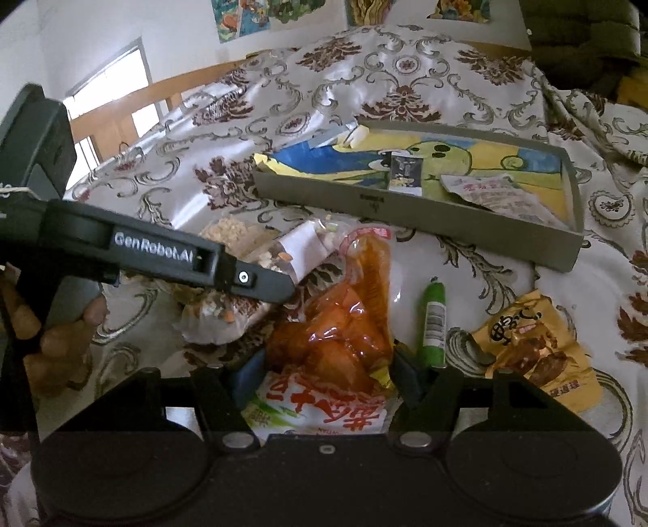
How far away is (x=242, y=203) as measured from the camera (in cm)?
35.3

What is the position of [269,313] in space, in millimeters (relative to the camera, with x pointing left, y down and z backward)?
(36, 21, -183)

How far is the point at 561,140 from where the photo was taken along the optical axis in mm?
341

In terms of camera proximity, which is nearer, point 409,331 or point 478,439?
point 478,439

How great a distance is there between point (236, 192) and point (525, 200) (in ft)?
1.099

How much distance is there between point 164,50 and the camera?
3.251ft

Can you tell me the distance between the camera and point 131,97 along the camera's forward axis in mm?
487

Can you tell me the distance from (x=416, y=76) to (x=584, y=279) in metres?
0.551

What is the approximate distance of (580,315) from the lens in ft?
0.536

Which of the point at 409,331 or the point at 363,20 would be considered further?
the point at 363,20

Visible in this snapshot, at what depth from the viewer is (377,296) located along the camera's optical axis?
151 mm

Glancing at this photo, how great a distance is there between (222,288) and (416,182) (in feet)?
0.816

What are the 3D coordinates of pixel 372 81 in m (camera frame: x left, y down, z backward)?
(-0.093, -0.418, -0.536)

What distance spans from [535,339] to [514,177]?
0.257m

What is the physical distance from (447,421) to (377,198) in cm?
22.6

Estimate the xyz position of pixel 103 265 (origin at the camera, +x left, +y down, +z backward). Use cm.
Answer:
(9.1, -0.6, -9.9)

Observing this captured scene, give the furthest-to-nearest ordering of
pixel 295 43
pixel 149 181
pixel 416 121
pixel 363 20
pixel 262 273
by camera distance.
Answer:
pixel 295 43, pixel 363 20, pixel 416 121, pixel 149 181, pixel 262 273

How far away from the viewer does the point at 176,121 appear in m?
0.503

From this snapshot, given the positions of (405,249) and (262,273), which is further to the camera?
(405,249)

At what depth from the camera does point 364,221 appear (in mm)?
285

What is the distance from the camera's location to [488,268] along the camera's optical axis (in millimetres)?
220

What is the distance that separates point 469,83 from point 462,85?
20 mm

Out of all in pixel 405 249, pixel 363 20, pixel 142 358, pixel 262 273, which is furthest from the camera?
pixel 363 20
